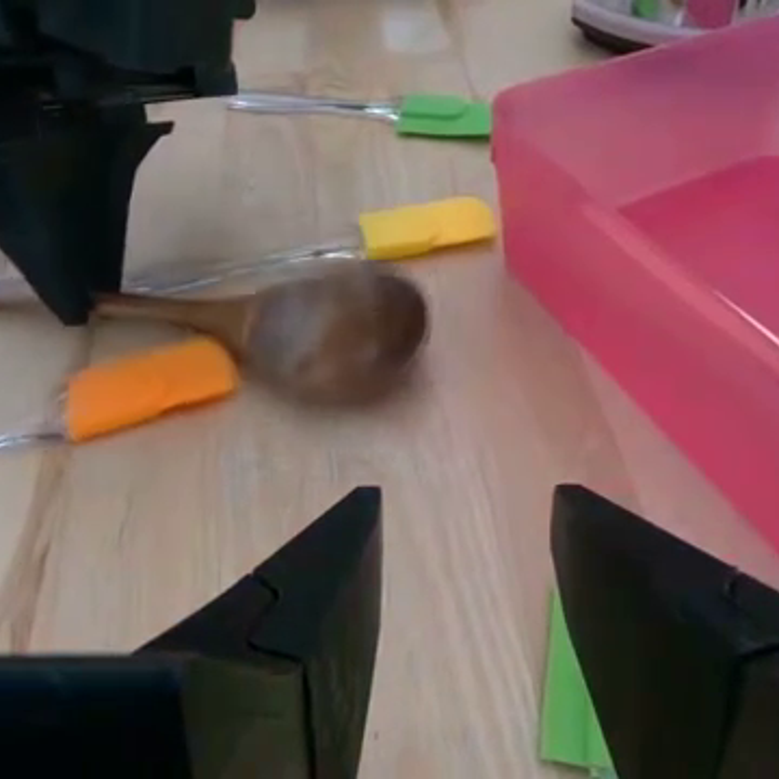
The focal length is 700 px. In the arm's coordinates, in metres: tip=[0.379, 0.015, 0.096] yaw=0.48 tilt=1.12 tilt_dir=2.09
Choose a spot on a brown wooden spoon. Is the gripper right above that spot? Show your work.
Brown wooden spoon: pixel (329, 327)
Spot straight below the gripper: (467, 723)
Error right in the image ≈ -0.043 m
Error up in the image ≈ 0.133 m
Image right, in the arm's axes = (cos(yaw), sin(yaw)) = (cos(0.48), sin(0.48)) = (0.887, 0.462)
Image up, in the arm's axes = (-sin(yaw), cos(yaw)) = (-0.462, 0.887)
Move = error right * image right + error up * image up = -0.043 * (0.887, 0.462) + 0.133 * (-0.462, 0.887) = (-0.100, 0.098) m
Goal = tip + move = (0.379, 0.015) + (-0.100, 0.098) = (0.279, 0.113) m
Length of the move = sqrt((-0.100)^2 + 0.098^2) = 0.140 m
Lined up (within 0.02 m)? 0.140 >= 0.02, so no
